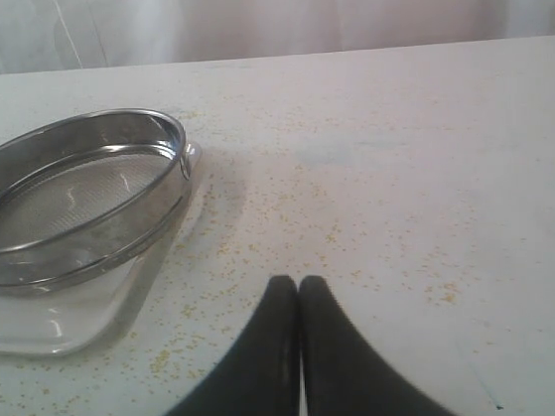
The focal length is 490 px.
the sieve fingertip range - 15.8 inches
